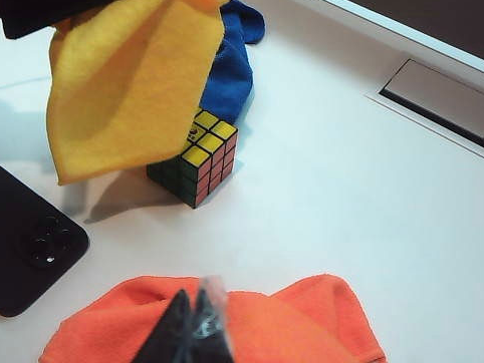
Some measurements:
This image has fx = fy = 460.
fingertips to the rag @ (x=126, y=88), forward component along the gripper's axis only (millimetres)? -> 221 mm
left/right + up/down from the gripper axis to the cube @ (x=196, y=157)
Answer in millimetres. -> 28 mm to the left, 135 mm down
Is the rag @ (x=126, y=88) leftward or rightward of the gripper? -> Left
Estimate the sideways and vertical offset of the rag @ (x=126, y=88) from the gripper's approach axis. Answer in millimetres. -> 73 mm to the left, 67 mm down
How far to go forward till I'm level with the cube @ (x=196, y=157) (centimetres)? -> 23.4 cm
